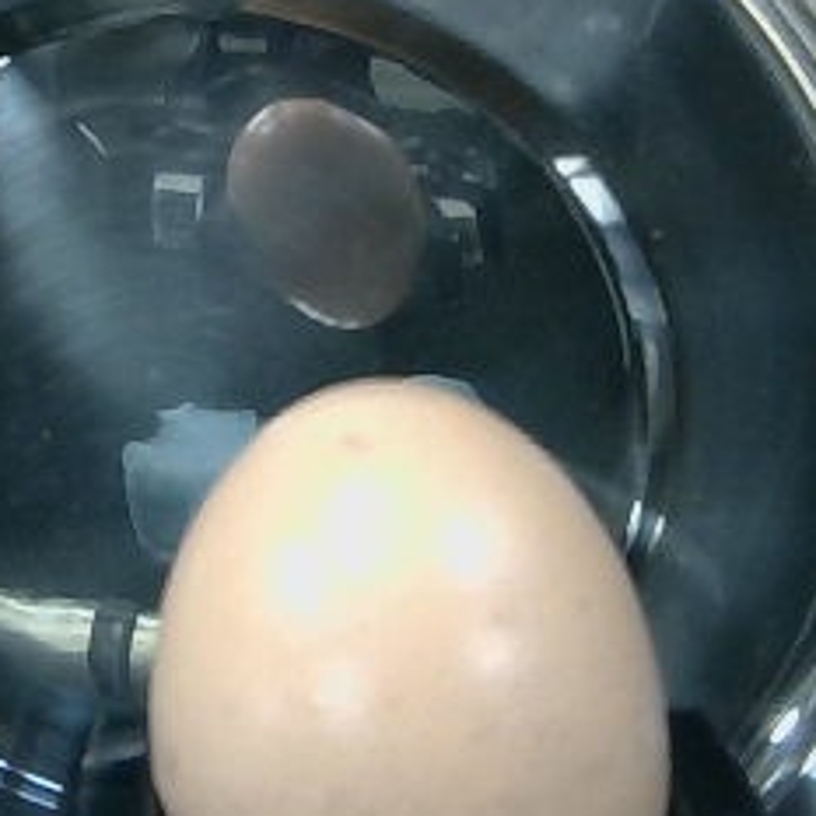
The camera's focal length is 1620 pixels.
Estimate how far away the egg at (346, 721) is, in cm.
13.6
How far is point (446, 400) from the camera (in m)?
0.15
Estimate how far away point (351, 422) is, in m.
0.14
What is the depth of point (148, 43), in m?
0.23
